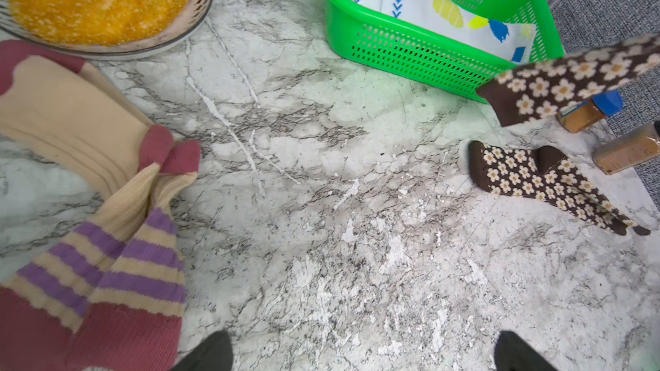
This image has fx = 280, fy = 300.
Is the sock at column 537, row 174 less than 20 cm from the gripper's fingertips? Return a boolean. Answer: False
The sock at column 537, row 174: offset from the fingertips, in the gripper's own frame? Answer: 28.0 cm right, 8.9 cm down, 33.3 cm forward
